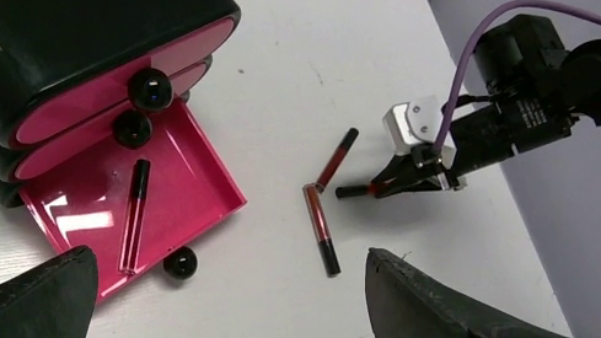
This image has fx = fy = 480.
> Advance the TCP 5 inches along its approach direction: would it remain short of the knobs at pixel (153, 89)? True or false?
true
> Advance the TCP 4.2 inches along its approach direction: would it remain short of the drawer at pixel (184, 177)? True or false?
true
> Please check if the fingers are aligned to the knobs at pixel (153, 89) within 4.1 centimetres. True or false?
false
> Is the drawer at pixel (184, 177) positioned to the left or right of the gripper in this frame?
left
